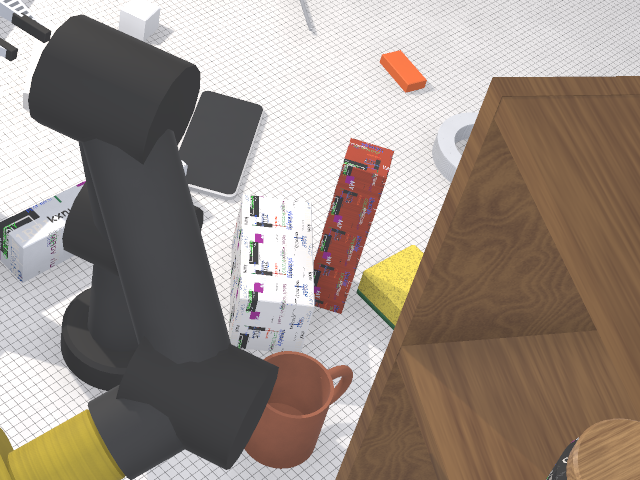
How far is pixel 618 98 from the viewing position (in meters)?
0.711

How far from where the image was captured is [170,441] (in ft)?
2.712

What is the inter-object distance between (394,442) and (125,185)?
0.312 meters

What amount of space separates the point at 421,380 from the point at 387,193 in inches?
20.11

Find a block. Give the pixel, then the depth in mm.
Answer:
(403, 71), 1458 mm

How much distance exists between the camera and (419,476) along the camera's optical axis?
1012 mm

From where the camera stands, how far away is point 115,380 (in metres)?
1.066

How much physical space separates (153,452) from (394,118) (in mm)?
687

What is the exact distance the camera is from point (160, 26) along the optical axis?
144.6 cm

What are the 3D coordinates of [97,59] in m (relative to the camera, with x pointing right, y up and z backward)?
(-0.145, 0.118, -0.792)

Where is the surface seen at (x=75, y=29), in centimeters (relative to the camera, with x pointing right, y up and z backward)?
(-16.2, 13.9, -80.3)

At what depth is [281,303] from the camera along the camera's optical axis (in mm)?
1097

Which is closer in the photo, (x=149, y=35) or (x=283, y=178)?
(x=283, y=178)

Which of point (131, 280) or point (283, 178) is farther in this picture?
point (283, 178)

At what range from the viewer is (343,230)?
1117 mm

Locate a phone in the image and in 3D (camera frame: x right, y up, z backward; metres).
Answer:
(219,143), at (-0.109, 0.105, -1.317)

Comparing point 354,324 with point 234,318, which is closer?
point 234,318

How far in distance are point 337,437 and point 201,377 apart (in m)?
0.310

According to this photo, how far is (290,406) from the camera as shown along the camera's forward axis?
3.629 feet
